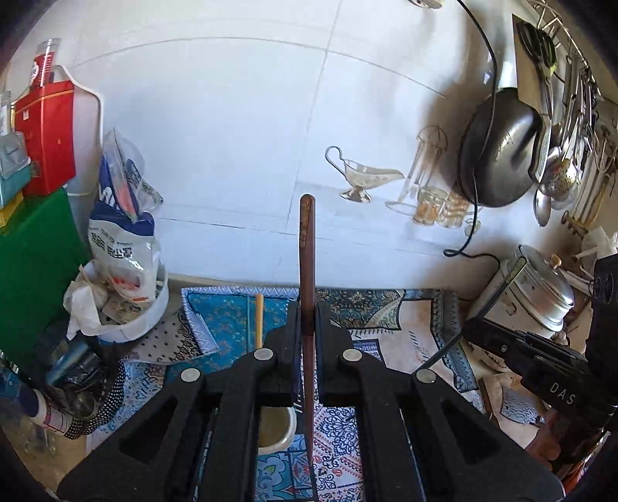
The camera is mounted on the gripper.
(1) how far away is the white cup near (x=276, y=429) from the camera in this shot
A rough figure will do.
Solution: The white cup near (x=276, y=429) sits about 23 cm away.
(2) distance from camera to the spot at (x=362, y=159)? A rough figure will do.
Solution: Somewhere near 33 cm.
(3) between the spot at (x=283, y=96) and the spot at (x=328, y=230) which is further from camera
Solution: The spot at (x=328, y=230) is deeper.
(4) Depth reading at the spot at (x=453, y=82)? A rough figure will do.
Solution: Around 25 cm.
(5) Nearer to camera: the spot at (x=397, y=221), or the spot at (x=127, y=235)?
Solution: Should be the spot at (x=127, y=235).
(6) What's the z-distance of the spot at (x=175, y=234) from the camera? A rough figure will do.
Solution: Close to 37 cm.
